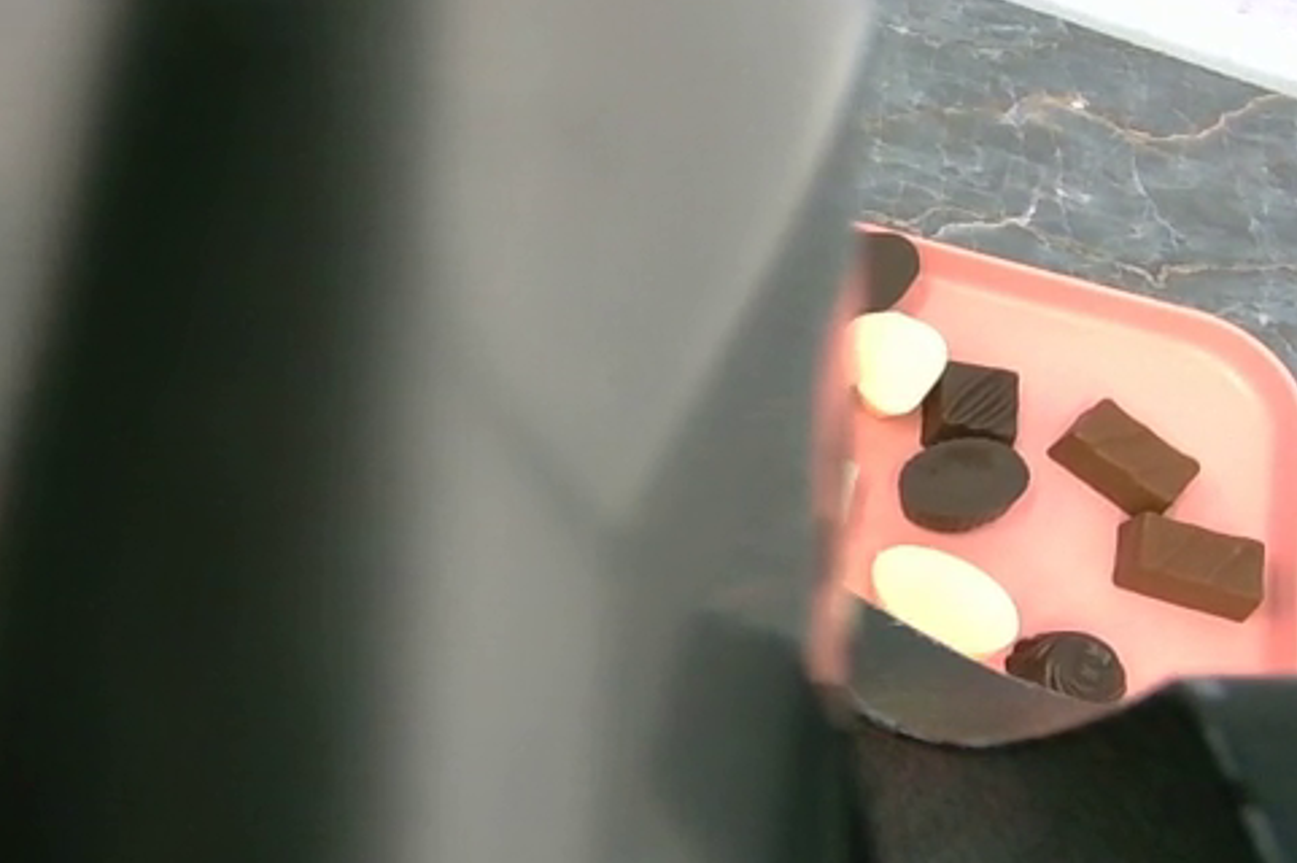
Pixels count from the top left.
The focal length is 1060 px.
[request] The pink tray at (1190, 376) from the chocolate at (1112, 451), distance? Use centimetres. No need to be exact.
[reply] 5
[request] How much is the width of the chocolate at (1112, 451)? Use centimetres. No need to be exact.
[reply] 2
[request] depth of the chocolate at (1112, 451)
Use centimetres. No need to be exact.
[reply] 31
